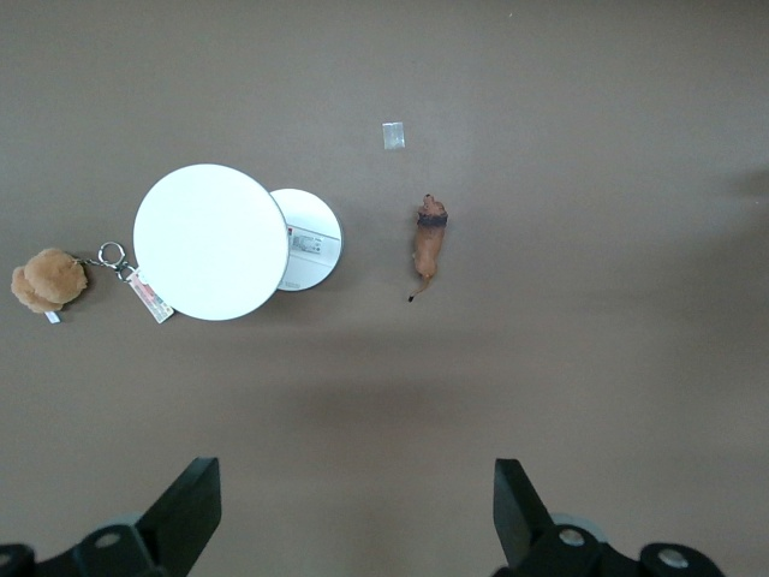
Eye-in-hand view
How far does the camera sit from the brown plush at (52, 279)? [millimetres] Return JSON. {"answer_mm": 532}
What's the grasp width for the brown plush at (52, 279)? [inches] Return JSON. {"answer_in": 3.0}
